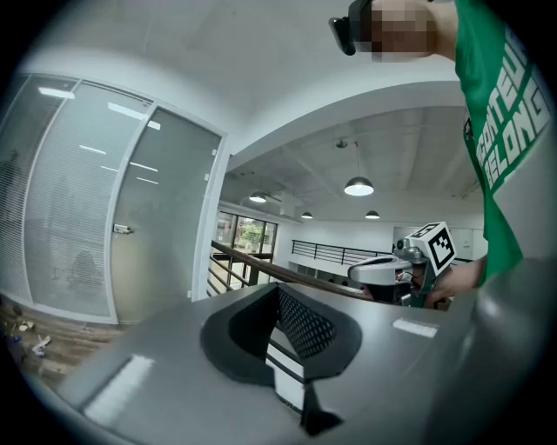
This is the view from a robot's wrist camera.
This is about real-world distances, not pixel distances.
> What distance separates the spot at pixel (183, 273) from the spot at pixel (200, 284)?
0.2 m
> What distance separates the spot at pixel (324, 214) from the spot at pixel (369, 254)?
2.8 m
> What distance separates the spot at pixel (253, 104) from the spot at pixel (164, 195)?
1.9 m
